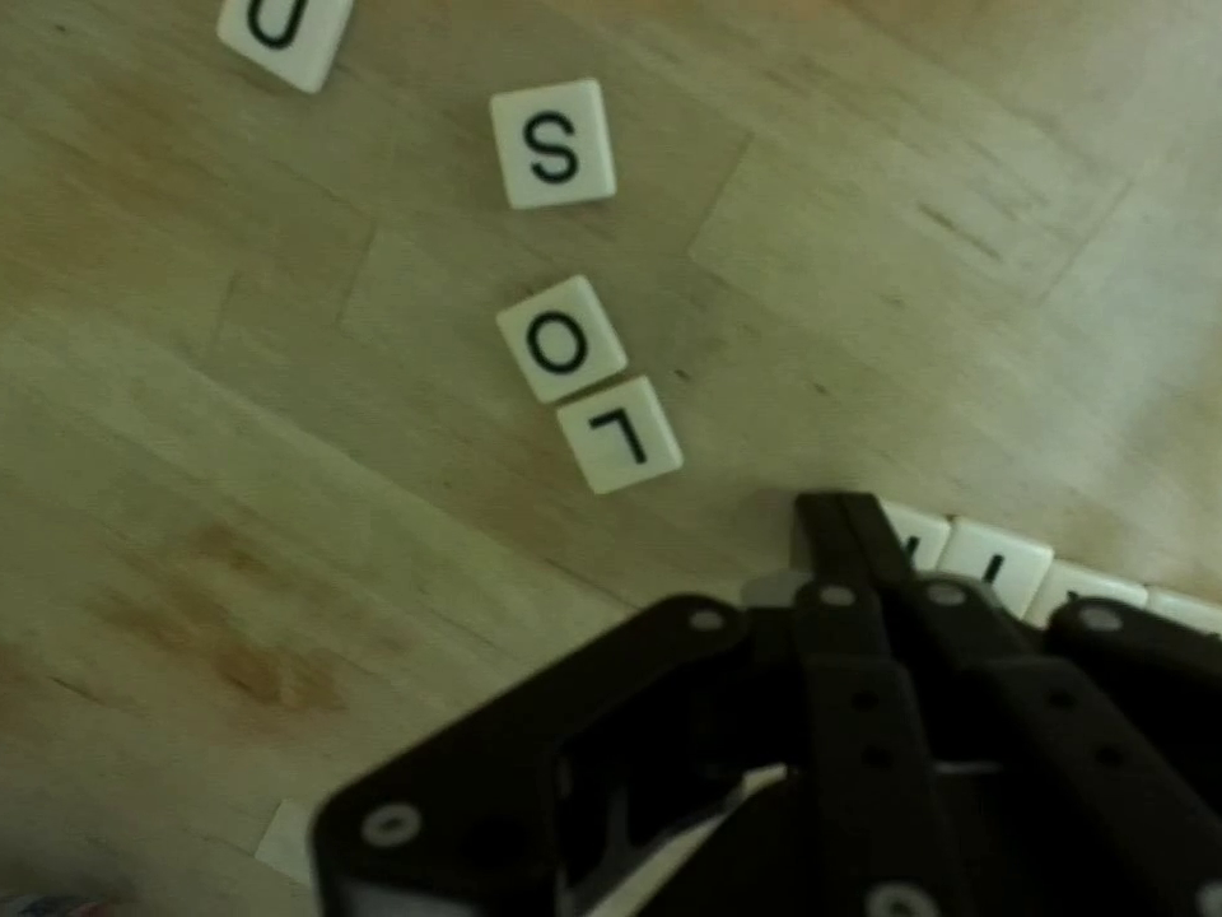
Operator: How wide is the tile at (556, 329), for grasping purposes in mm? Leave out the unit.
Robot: 19
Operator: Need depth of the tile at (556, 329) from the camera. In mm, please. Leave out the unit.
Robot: 168
